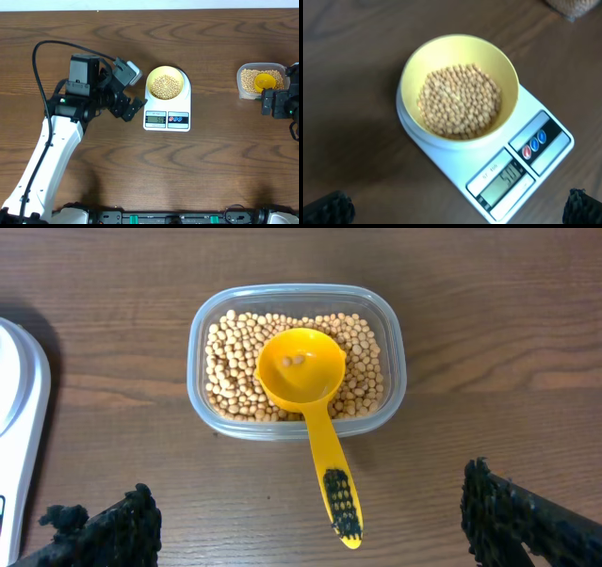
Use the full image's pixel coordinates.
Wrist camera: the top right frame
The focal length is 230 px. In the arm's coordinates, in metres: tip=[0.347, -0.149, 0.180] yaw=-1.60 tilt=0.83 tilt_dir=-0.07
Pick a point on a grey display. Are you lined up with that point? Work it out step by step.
Grey display: pixel (504, 177)
Going straight down, the gripper lands at: (452, 212)
Offset right in the picture ≈ 0.061 m
Offset up in the picture ≈ 0.040 m
Picture right, in the arm's axes = (cos(yaw), sin(yaw)) = (cos(-1.60), sin(-1.60)) = (-0.029, -1.000)
Picture up, in the arm's axes = (-sin(yaw), cos(yaw)) = (1.000, -0.029)
Move = offset right × picture right + offset up × picture up = 0.061 × (-0.029, -1.000) + 0.040 × (1.000, -0.029) = (0.038, -0.062) m
Target = tip + move = (0.347, -0.149) + (0.038, -0.062) = (0.385, -0.211) m
Distance to move = √(0.038² + (-0.062)²) = 0.073 m
Lined up (within 0.02 m)? 0.073 ≥ 0.02, so no
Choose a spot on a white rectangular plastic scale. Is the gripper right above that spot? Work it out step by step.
White rectangular plastic scale: pixel (444, 157)
Going straight down, the gripper lands at: (452, 212)
Offset right in the picture ≈ -0.011 m
Offset up in the picture ≈ 0.061 m
Picture right, in the arm's axes = (cos(yaw), sin(yaw)) = (cos(-1.60), sin(-1.60)) = (-0.029, -1.000)
Picture up, in the arm's axes = (-sin(yaw), cos(yaw)) = (1.000, -0.029)
Move = offset right × picture right + offset up × picture up = -0.011 × (-0.029, -1.000) + 0.061 × (1.000, -0.029) = (0.061, 0.009) m
Target = tip + move = (0.347, -0.149) + (0.061, 0.009) = (0.408, -0.140) m
Distance to move = √(0.061² + 0.009²) = 0.062 m
Lined up (within 0.02 m)? 0.062 ≥ 0.02, so no
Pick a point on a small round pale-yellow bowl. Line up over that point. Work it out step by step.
Small round pale-yellow bowl: pixel (413, 66)
Going straight down, the gripper lands at: (452, 212)
Offset right in the picture ≈ -0.047 m
Offset up in the picture ≈ 0.148 m
Picture right, in the arm's axes = (cos(yaw), sin(yaw)) = (cos(-1.60), sin(-1.60)) = (-0.029, -1.000)
Picture up, in the arm's axes = (-sin(yaw), cos(yaw)) = (1.000, -0.029)
Move = offset right × picture right + offset up × picture up = -0.047 × (-0.029, -1.000) + 0.148 × (1.000, -0.029) = (0.149, 0.043) m
Target = tip + move = (0.347, -0.149) + (0.149, 0.043) = (0.496, -0.106) m
Distance to move = √(0.149² + 0.043²) = 0.155 m
Lined up already (within 0.02 m)? 0.155 ≥ 0.02, so no
